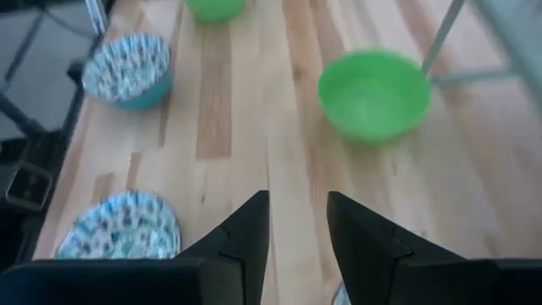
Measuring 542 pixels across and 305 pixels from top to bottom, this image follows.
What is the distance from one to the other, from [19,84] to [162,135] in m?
0.302

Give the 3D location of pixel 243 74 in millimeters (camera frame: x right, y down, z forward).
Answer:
(-42, -115, 396)

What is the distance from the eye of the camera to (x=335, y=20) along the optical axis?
425 mm

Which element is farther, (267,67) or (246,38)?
(246,38)

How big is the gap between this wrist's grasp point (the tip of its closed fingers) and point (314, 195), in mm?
193

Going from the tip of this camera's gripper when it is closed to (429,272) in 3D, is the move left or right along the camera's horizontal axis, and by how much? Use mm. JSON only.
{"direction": "right", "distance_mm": 17}

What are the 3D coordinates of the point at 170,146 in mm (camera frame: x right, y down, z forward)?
(-131, -10, 353)

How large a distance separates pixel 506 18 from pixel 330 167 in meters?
0.191

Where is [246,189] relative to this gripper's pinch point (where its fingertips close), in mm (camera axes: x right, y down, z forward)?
(-39, 20, 202)

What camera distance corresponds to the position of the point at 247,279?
64 millimetres

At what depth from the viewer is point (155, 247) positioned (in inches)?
11.16

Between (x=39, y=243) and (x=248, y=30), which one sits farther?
(x=248, y=30)

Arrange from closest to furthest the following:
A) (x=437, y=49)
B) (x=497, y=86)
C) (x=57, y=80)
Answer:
(x=437, y=49) < (x=497, y=86) < (x=57, y=80)

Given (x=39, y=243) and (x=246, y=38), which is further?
(x=246, y=38)

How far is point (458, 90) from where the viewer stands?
0.336m

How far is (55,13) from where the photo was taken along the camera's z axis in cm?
54.9

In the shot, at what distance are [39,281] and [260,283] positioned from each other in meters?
0.059

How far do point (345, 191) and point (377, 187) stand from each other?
0.033 metres

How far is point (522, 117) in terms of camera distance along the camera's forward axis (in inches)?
12.11

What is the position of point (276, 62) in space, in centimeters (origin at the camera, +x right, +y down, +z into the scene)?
(0.6, -13.4, 39.9)

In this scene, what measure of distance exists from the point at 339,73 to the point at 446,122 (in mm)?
137

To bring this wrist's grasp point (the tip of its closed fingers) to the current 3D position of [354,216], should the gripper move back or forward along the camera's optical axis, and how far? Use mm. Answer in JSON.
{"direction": "back", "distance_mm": 28}

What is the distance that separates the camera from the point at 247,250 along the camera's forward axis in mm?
63

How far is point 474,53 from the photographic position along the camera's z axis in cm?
35.9

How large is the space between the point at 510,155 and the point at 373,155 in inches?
5.53

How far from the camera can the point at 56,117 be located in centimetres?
40.5

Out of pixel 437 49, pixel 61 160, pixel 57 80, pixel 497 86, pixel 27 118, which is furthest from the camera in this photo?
pixel 57 80
